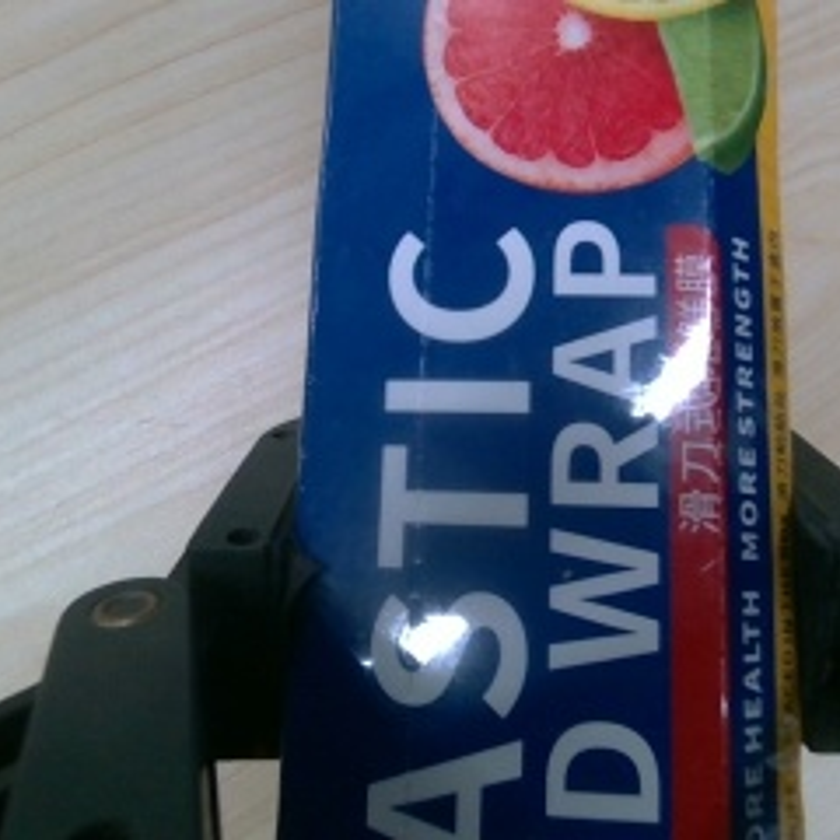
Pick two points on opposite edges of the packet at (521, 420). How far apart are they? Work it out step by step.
True span ≈ 4.8 cm
Edges: (306, 420), (785, 420)
Span in pixels = 785 − 306 = 479 px
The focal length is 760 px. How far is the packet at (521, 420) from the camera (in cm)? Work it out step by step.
Distance from the camera = focal length × true span ÷ span in pixels = 760 × 4.8 ÷ 479 = 7.6 cm
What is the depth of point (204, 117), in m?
0.181
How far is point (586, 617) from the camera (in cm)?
7.1
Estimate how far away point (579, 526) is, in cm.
7.3
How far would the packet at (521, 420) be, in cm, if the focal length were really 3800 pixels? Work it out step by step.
Distance from the camera = focal length × true span ÷ span in pixels = 3800 × 4.8 ÷ 479 = 38.1 cm
